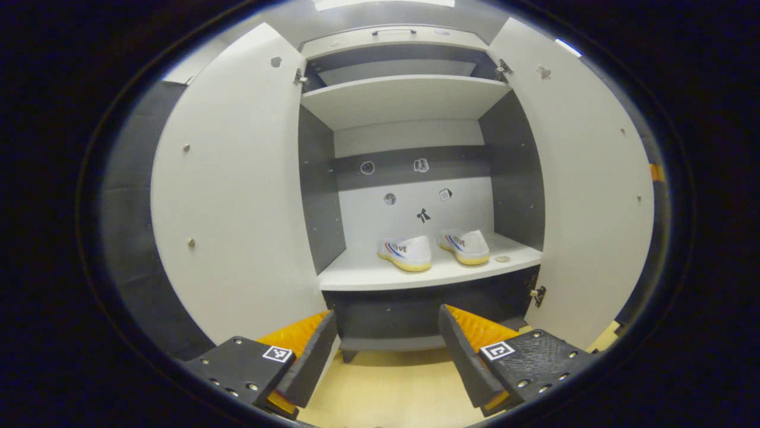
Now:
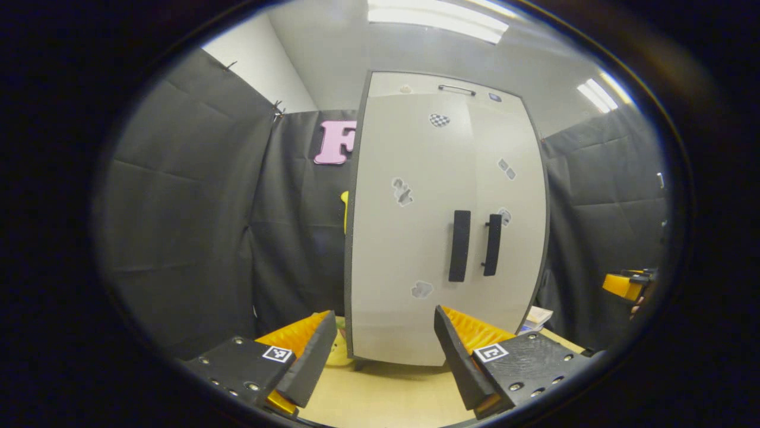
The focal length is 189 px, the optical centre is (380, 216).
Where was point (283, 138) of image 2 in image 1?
hidden
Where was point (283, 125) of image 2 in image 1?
hidden
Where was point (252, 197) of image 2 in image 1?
hidden
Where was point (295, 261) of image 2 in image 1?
hidden
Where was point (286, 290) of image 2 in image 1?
hidden
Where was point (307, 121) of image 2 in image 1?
hidden
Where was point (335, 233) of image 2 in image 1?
hidden
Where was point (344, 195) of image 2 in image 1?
hidden
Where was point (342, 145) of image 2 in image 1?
hidden
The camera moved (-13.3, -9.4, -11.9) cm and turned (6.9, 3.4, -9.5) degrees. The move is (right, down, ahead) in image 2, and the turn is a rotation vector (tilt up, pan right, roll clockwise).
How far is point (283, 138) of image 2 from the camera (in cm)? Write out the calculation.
Match in image 1: hidden, so can't triangulate
Depth ≈ 97.2 cm
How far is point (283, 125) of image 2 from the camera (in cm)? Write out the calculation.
Match in image 1: hidden, so can't triangulate
Depth ≈ 98.5 cm
